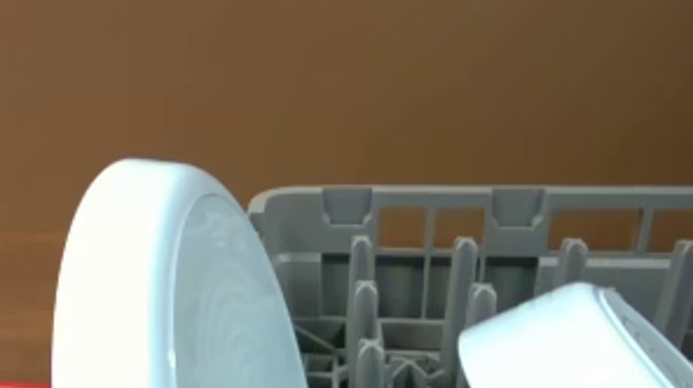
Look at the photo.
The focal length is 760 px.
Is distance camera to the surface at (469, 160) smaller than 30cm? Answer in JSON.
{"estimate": false}
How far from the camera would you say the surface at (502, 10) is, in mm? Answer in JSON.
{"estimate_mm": 592}
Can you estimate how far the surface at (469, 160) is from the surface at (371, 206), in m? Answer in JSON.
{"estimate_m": 0.185}
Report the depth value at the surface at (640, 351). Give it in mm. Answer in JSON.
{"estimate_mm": 273}
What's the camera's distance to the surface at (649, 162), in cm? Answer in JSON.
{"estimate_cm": 63.0}
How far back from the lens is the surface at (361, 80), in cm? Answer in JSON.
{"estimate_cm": 60.8}
